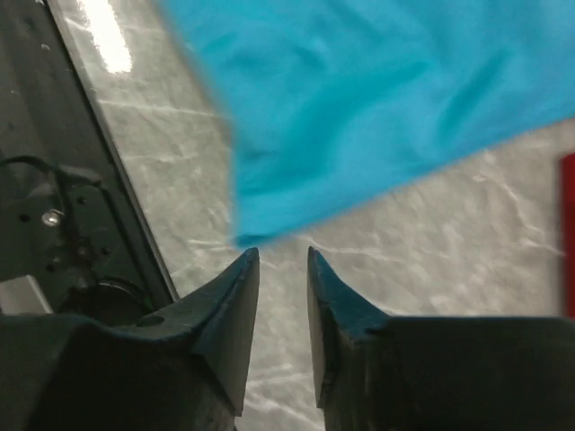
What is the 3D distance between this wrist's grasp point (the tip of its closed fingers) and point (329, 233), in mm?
151

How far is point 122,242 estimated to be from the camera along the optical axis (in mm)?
265

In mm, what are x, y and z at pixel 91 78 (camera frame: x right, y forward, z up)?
(-139, 239, 92)

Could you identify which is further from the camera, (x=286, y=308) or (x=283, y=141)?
(x=286, y=308)

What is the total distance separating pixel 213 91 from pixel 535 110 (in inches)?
10.48

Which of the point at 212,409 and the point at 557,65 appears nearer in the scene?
the point at 212,409

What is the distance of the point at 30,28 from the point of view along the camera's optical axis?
0.739ft

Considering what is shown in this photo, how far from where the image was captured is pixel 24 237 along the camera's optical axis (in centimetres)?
25.1

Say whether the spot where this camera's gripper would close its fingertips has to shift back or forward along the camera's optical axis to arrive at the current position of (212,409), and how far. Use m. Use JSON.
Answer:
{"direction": "back", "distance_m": 0.076}

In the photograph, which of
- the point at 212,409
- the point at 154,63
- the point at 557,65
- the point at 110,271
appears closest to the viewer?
the point at 212,409

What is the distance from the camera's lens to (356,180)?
0.934ft

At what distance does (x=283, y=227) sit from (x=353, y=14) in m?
0.166

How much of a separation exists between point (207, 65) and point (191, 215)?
111 millimetres

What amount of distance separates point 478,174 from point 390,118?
0.324 ft

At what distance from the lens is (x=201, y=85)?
251 millimetres

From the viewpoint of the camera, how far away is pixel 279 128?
10.45 inches

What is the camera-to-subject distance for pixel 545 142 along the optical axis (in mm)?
309

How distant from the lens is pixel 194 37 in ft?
0.793

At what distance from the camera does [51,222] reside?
0.252 meters

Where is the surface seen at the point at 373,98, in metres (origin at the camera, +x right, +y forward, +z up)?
(0.060, 0.270, 0.088)

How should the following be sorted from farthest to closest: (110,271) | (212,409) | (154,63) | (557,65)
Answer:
(557,65) → (110,271) → (154,63) → (212,409)

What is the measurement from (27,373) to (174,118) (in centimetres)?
24.6

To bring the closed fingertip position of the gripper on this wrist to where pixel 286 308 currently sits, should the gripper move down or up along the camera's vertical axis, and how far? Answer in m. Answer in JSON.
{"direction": "down", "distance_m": 0.064}

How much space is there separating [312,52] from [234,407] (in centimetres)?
23.3

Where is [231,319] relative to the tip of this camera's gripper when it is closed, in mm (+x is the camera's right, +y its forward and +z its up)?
(-11, -60, -8)

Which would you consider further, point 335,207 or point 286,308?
point 286,308

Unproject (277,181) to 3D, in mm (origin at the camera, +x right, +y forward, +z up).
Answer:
(-13, 275, 25)
